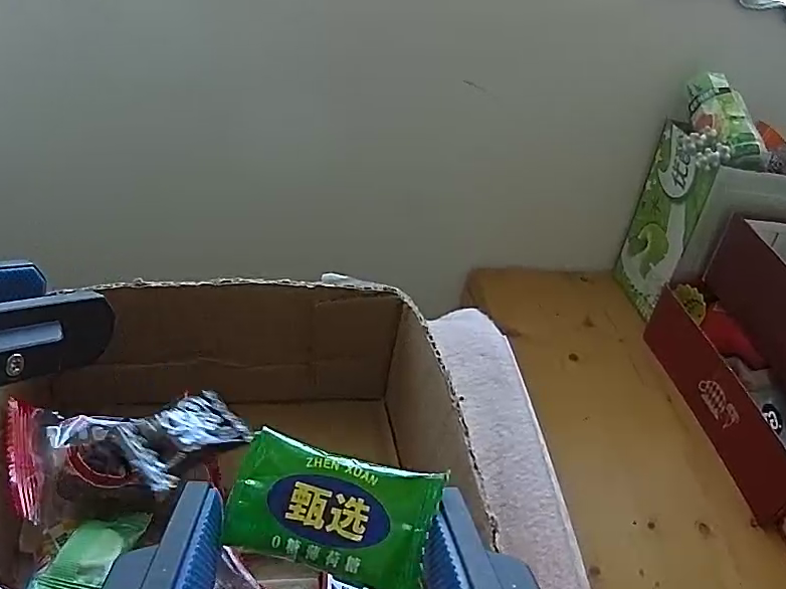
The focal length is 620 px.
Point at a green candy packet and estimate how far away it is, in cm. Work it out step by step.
Pixel: (355, 520)
Endpoints: (318, 566), (346, 457)
Size in pixels = √((346 − 318)² + (566 − 457)²) = 113 px
Real size ≈ 2.1 cm
Distance from the camera = focal length × real size / size in pixels = 620 × 2.1 / 113 = 11.5 cm
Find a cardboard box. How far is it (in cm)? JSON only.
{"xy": [741, 279], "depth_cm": 58.3}
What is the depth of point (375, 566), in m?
0.108
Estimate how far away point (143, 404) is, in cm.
27.0
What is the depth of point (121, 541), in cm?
19.4
